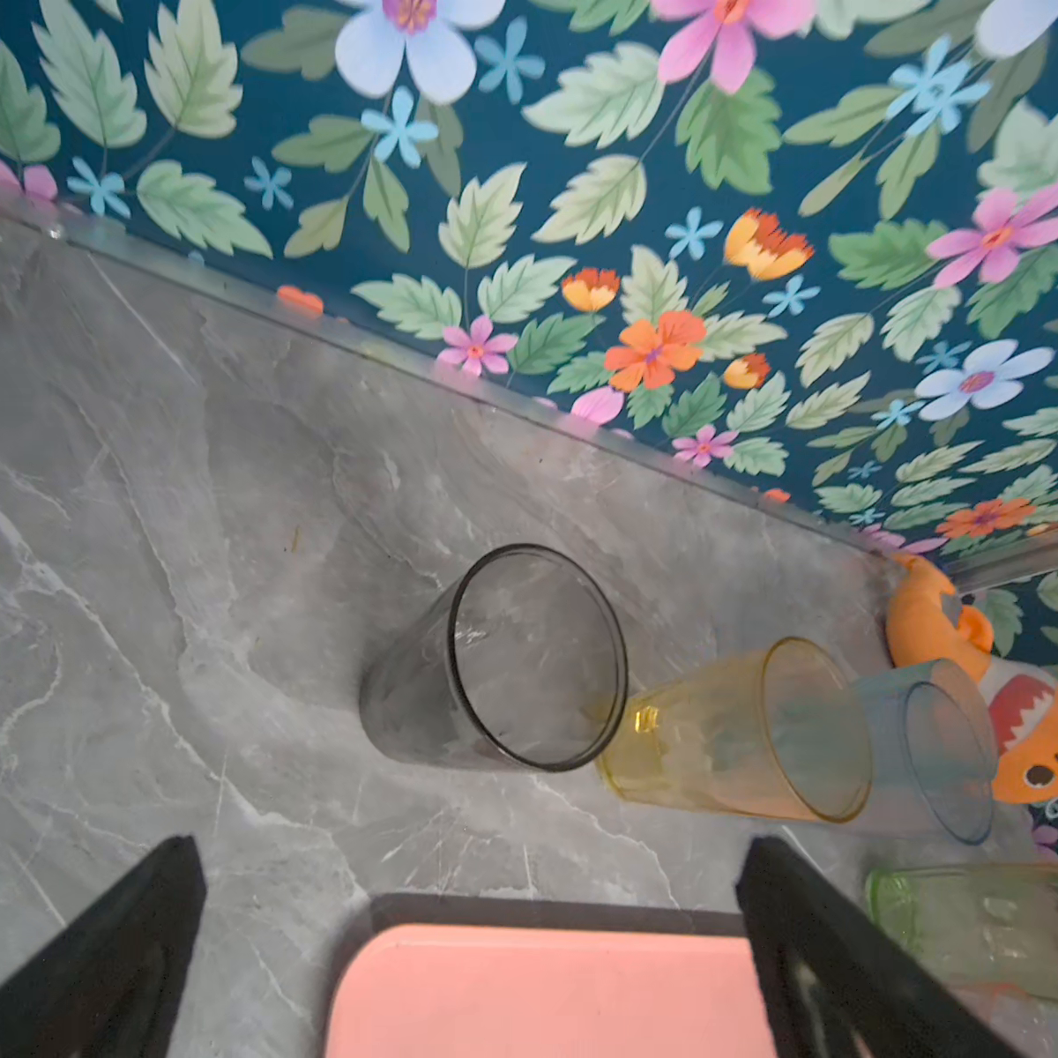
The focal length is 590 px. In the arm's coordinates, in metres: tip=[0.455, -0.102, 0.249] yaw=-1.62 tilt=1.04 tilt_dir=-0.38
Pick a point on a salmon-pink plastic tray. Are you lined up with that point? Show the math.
Salmon-pink plastic tray: pixel (444, 989)
Where the gripper would land if lowered straight down: (242, 870)
Error right in the picture ≈ 0.105 m
Error up in the picture ≈ -0.049 m
Picture right, in the arm's axes = (cos(yaw), sin(yaw)) = (cos(-1.62), sin(-1.62)) = (-0.049, -0.999)
Picture up, in the arm's axes = (-sin(yaw), cos(yaw)) = (0.999, -0.049)
Move = error right × picture right + error up × picture up = 0.105 × (-0.049, -0.999) + (-0.049) × (0.999, -0.049) = (-0.054, -0.102) m
Goal = tip + move = (0.455, -0.102) + (-0.054, -0.102) = (0.401, -0.204) m
Length of the move = √((-0.054)² + (-0.102)²) = 0.115 m
Lined up (within 0.02 m)? 0.115 ≥ 0.02, so no
